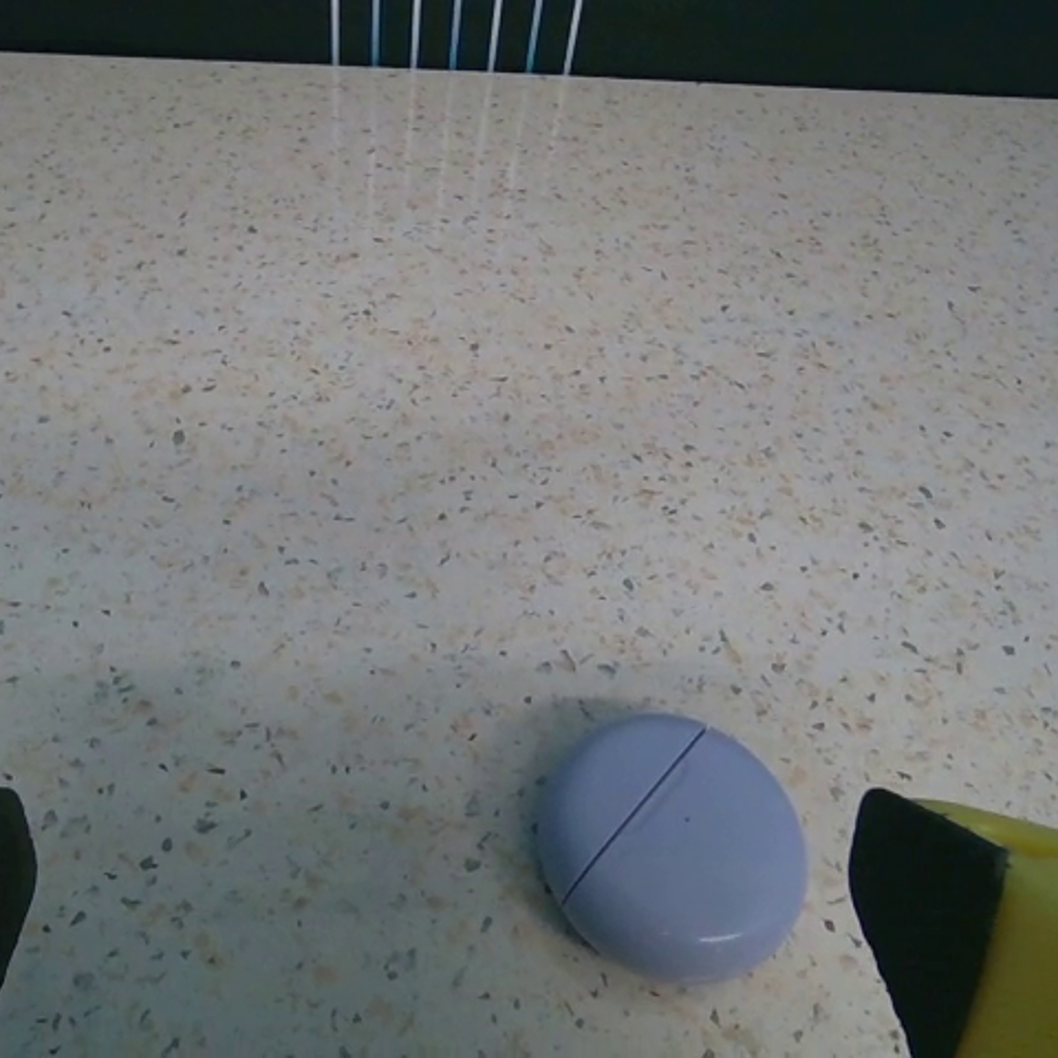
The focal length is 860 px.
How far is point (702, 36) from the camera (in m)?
0.407
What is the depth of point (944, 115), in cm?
41.0
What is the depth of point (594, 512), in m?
0.230
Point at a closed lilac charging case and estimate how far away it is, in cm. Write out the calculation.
Location: (673, 843)
Edge pixels: (584, 938), (760, 762)
Size in the image = √((760 − 584)² + (938 − 762)²) = 249 px
Physical size ≈ 4.8 cm
Distance from the camera = focal length × physical size / size in the image = 860 × 4.8 / 249 = 16.6 cm
